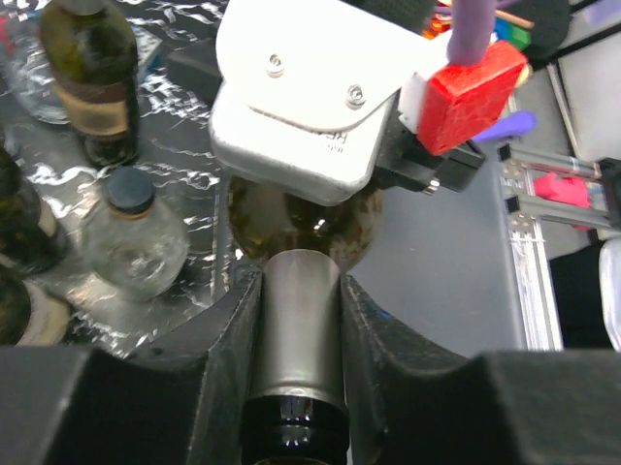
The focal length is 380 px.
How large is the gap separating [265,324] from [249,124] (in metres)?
0.060

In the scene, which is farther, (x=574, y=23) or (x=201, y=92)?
(x=574, y=23)

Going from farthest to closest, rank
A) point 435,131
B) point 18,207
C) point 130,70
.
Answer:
point 130,70
point 18,207
point 435,131

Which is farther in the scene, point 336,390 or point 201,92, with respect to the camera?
point 201,92

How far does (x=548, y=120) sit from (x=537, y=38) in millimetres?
1573

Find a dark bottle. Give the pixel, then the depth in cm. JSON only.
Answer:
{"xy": [97, 77], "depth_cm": 30.8}

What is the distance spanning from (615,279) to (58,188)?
2.982ft

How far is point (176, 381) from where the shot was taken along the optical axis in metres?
0.044

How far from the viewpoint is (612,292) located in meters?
0.688

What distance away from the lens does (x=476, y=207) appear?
0.680 m

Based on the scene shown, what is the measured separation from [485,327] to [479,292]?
0.059 metres

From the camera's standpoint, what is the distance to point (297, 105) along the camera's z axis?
3.36 inches

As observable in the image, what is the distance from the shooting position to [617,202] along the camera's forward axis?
76.2 cm

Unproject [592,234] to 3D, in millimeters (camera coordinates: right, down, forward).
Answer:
(1185, -3, 1540)

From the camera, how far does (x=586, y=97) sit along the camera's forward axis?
2155mm

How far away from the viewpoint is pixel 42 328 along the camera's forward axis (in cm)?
28.4

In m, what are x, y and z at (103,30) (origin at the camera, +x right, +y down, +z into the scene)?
(-0.153, -0.157, 0.287)

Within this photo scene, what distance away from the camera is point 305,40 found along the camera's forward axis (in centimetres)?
8.5
